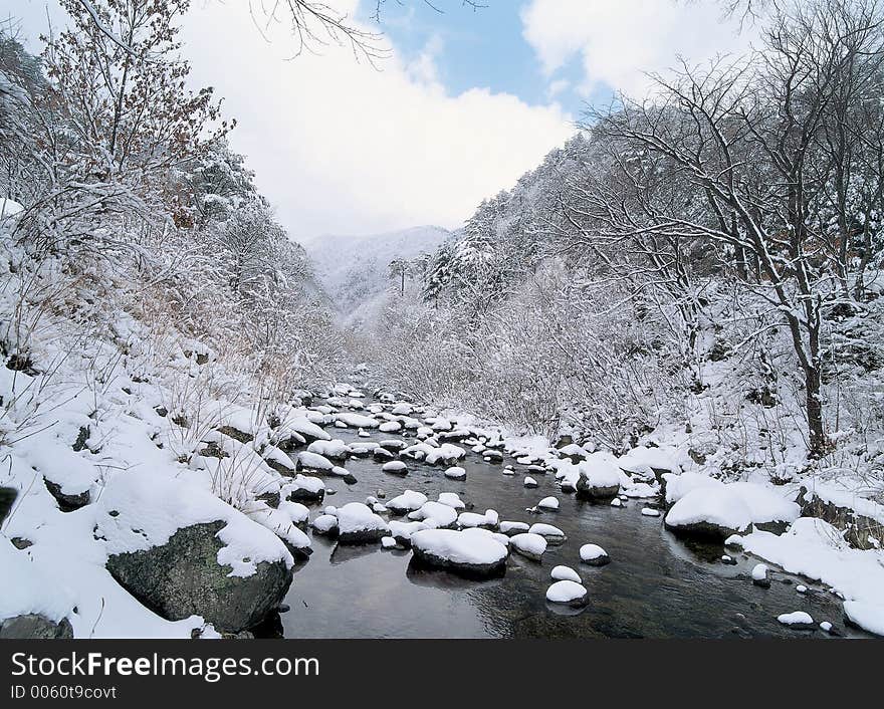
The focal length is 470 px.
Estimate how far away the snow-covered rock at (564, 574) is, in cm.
564.5
